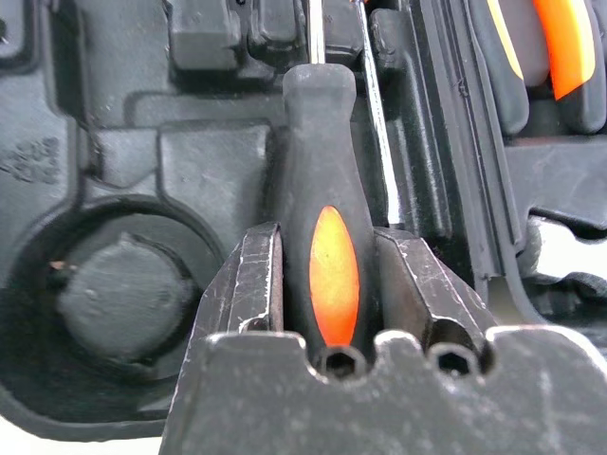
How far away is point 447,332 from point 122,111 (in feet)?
0.380

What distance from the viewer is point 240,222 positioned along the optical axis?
0.105 m

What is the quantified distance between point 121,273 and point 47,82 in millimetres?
59

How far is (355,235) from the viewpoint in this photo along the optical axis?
83 millimetres

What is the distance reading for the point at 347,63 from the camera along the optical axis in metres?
0.131

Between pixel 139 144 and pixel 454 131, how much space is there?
10.0 centimetres

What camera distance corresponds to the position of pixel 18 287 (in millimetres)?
96

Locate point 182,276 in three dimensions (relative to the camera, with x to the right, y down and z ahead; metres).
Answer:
(-0.033, 0.015, 0.104)

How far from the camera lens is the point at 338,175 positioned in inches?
3.43

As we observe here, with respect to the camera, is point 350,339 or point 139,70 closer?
point 350,339

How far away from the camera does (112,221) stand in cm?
10.6

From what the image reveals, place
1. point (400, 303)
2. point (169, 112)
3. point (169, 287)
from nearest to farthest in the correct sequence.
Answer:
point (400, 303) < point (169, 287) < point (169, 112)

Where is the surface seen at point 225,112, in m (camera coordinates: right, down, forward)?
(-0.026, -0.038, 0.127)

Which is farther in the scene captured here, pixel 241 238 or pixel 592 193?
pixel 592 193

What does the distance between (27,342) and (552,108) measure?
0.620 feet

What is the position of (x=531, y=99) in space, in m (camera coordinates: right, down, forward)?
(0.089, -0.048, 0.145)

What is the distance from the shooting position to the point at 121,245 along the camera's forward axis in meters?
0.104

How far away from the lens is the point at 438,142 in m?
0.125

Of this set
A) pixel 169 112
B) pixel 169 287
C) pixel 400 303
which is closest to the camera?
pixel 400 303

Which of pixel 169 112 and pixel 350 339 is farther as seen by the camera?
pixel 169 112

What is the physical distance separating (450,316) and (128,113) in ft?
0.372

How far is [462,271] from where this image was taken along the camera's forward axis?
4.61 inches

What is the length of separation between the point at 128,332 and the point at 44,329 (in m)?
0.021
